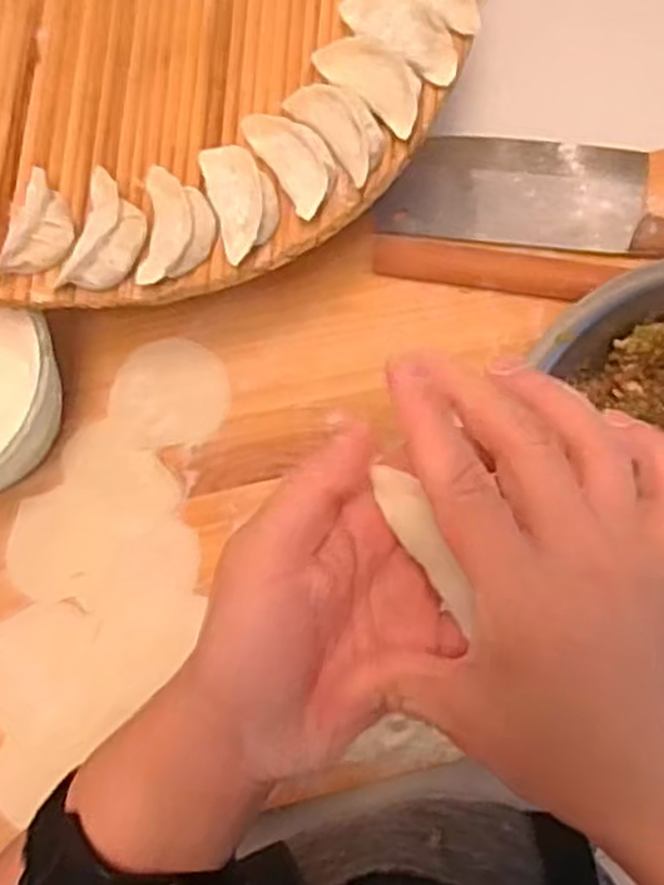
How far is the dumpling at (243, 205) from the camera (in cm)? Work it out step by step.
Endpoints: (202, 151), (238, 266)
Actual size ≈ 6.5 cm
Size in pixels = √((238 - 202)² + (266 - 151)²) = 121 px
Focal length ≈ 820 px
Depth = focal length × actual size / size in pixels = 820 × 6.5 / 121 = 44.0 cm
